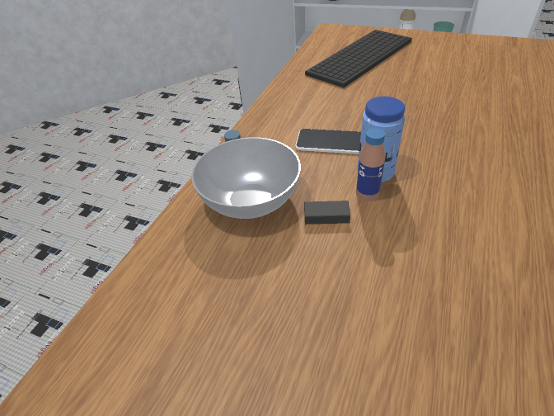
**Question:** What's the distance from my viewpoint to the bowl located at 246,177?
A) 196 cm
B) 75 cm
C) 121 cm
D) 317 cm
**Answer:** B

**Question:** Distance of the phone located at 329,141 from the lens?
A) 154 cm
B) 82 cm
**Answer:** B

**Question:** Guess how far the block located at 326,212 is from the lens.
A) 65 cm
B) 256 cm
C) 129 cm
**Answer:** A

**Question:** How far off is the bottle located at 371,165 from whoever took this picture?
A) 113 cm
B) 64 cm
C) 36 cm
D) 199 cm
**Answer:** B

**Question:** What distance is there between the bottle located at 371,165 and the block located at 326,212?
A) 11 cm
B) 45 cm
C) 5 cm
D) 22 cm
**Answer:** A

